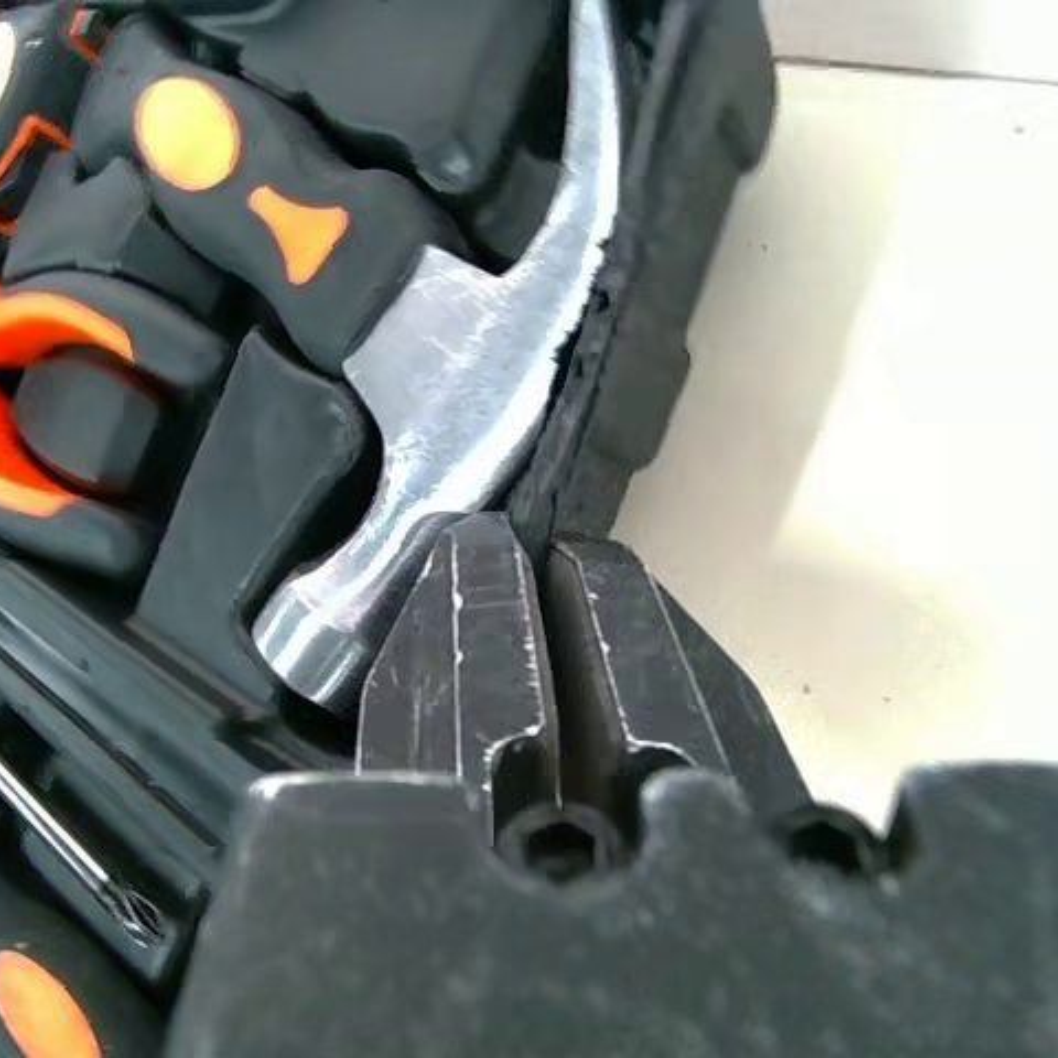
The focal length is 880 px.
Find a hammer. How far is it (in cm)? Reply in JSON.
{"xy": [444, 375], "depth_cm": 10.4}
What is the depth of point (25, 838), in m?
0.147
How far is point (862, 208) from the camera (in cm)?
12.4
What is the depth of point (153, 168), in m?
0.145
